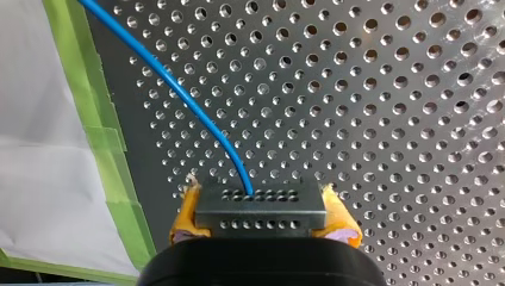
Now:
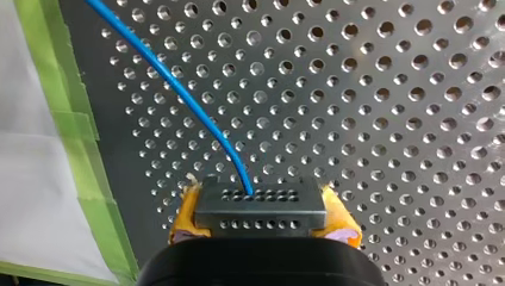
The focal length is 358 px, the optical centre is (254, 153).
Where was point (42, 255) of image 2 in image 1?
[71, 254]
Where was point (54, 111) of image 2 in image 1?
[86, 126]
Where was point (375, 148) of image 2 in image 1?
[367, 154]
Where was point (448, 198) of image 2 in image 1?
[431, 196]
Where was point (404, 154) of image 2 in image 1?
[391, 159]
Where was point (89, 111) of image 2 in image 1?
[118, 126]
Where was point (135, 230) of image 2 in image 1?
[157, 229]
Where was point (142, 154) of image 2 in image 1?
[164, 162]
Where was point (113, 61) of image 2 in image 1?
[139, 83]
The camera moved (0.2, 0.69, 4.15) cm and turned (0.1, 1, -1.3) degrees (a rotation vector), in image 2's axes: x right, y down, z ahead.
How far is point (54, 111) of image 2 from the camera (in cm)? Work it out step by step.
In image 1: (86, 126)
Lens distortion: small
Corrected for the turn = (86, 126) rotated by (-0.1, -1, 1.3) degrees = (79, 122)
Disparity in x = 79 - 54 = 25 px
Pixels from centre = 79 - 254 = -175 px
Depth = (focal length * move right - pixels from centre * move ahead) / disparity = (358 * 0.2 - (-175) * 4.15) / 25 = (71.6 - (-726.25)) / 25 = 797.85 / 25 = 31.9 cm
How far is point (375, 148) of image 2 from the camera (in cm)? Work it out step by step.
In image 1: (367, 154)
Lens distortion: small
Corrected for the turn = (367, 154) rotated by (-0.1, -1, 1.3) degrees = (360, 157)
Disparity in x = 360 - 375 = -15 px
Pixels from centre = 360 - 254 = 106 px
Depth = (focal length * move right - pixels from centre * move ahead) / disparity = (358 * 0.2 - 106 * 4.15) / (-15) = (71.6 - 439.9) / (-15) = -368.3 / (-15) = 24.6 cm
